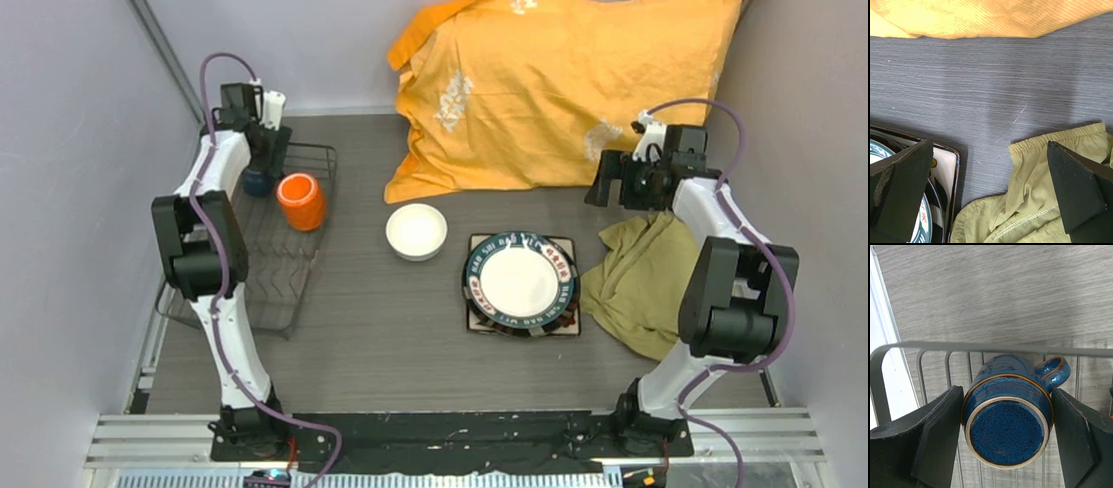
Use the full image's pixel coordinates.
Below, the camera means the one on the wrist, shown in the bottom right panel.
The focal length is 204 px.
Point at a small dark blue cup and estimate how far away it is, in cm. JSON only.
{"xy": [1007, 433], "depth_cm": 11.7}
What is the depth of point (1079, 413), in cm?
9.3
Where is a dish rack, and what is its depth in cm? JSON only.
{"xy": [1001, 348], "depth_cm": 21.7}
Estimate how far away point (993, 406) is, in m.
0.11
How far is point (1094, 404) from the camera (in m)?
0.21
